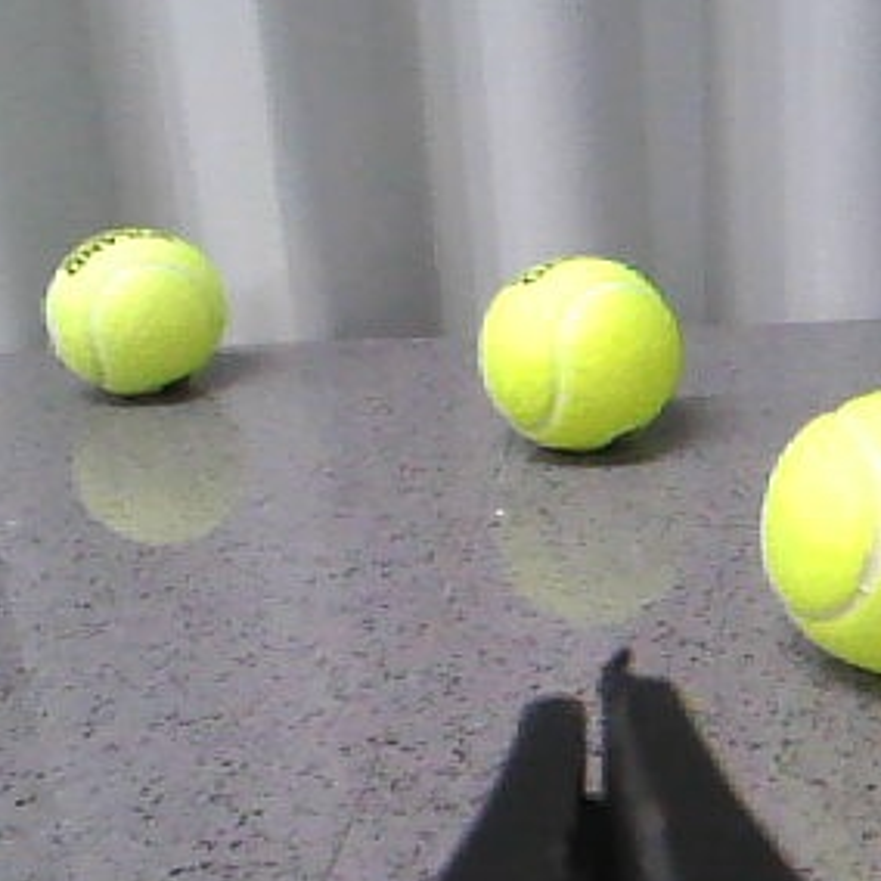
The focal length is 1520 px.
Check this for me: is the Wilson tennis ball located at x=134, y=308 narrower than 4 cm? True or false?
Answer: false
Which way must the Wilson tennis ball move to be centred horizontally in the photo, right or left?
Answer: right
